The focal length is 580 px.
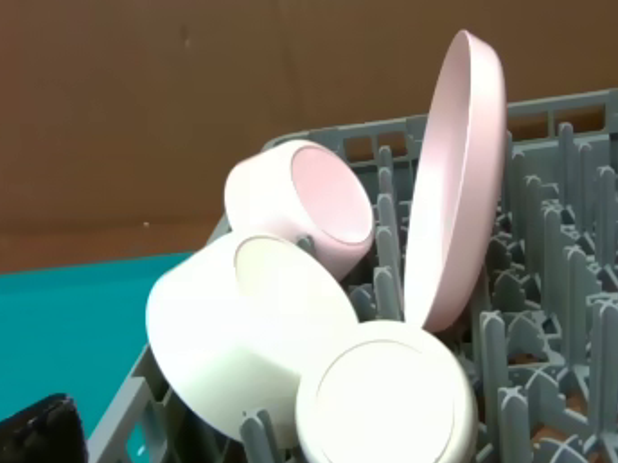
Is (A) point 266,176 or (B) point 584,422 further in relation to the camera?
(A) point 266,176

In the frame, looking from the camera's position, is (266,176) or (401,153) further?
(401,153)

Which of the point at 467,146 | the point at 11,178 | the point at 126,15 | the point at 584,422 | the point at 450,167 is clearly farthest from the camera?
the point at 11,178

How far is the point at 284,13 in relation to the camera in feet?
1.855

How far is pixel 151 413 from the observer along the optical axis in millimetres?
282

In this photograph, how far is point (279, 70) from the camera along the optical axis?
0.594 meters

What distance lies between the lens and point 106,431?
242 millimetres

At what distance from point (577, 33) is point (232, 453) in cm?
46.2

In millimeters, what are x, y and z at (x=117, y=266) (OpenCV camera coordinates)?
(-185, 34, 588)

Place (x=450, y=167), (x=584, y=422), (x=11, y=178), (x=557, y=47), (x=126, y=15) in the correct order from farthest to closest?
(x=11, y=178), (x=126, y=15), (x=557, y=47), (x=450, y=167), (x=584, y=422)

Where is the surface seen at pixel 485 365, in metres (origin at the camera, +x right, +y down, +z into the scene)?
(0.088, 0.066, 0.283)

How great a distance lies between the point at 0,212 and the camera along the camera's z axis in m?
0.757

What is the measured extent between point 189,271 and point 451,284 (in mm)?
130

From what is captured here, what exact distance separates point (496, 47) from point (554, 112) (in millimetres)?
83

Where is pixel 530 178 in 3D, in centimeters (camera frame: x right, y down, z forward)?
(18.4, -4.4, 46.8)

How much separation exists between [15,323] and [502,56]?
1.694ft

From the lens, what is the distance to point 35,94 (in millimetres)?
666

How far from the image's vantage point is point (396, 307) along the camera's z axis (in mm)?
395

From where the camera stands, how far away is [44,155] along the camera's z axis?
27.66 inches

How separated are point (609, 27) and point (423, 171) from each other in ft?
0.825

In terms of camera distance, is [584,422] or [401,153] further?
[401,153]

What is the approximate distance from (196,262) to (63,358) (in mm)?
247

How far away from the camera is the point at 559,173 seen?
51.2 centimetres
